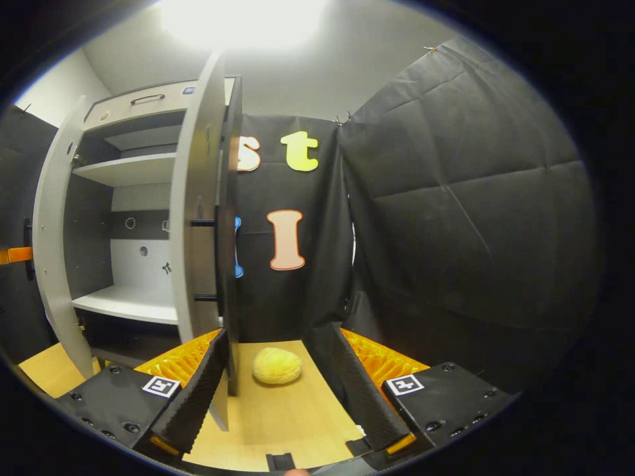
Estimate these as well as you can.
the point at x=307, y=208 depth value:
1128 mm.
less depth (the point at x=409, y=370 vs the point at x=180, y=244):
The point at x=409, y=370.
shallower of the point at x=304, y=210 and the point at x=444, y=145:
The point at x=444, y=145.
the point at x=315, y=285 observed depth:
1122 mm.
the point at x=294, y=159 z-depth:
1127 mm.
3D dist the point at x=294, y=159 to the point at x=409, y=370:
1206 mm.
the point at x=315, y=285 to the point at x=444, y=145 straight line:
961 mm.
